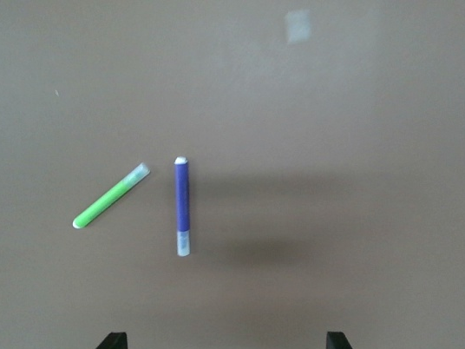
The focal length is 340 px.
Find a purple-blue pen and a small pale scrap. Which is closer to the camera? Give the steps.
Purple-blue pen: pixel (181, 164), depth ≈ 42.5 cm
Small pale scrap: pixel (299, 30), depth ≈ 38.3 cm
Depths: 38.3 < 42.5
Closer: small pale scrap
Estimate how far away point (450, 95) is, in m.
0.394
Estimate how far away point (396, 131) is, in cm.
40.9
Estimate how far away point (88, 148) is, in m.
0.433
